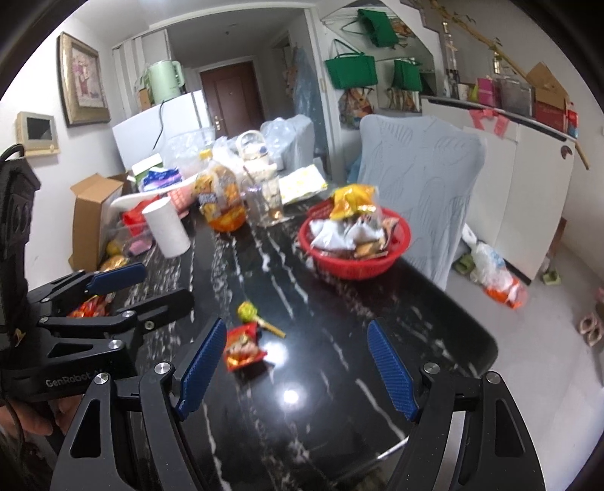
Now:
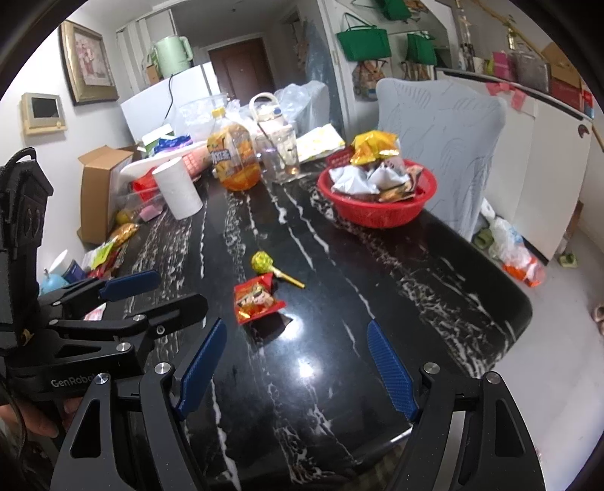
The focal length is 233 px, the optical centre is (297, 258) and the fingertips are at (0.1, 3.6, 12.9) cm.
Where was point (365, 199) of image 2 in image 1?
[342, 254]
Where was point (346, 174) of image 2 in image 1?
[325, 229]
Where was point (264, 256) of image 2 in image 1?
[249, 307]
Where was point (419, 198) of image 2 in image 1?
[394, 250]
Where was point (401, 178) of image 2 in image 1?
[376, 234]
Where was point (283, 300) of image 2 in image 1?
[266, 348]
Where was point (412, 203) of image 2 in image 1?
[385, 259]
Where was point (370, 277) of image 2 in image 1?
[344, 327]
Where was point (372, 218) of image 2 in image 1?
[348, 271]
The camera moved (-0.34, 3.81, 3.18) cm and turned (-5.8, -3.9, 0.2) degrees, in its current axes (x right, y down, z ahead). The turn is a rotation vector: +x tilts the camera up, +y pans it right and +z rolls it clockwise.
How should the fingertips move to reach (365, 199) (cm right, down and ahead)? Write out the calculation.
Same point in image 1: (342, 254)
Lens distortion: too large to triangulate
Depth by eye ~ 28.8 cm
Right of the camera ~ 8.9 cm
Down from the camera ~ -7.7 cm
Offset = (right, down, depth) - fingertips = (8.9, -7.7, 28.8) - (0.1, 3.6, 12.9) = (8.8, -11.3, 15.9) cm
Between the fingers? no
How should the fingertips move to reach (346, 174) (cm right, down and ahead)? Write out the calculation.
Same point in image 1: (325, 229)
Lens distortion: too large to triangulate
Depth by eye ~ 29.9 cm
Right of the camera ~ 6.7 cm
Down from the camera ~ -11.4 cm
Offset = (right, down, depth) - fingertips = (6.7, -11.4, 29.9) - (0.1, 3.6, 12.9) = (6.6, -15.0, 17.0) cm
Between the fingers? no
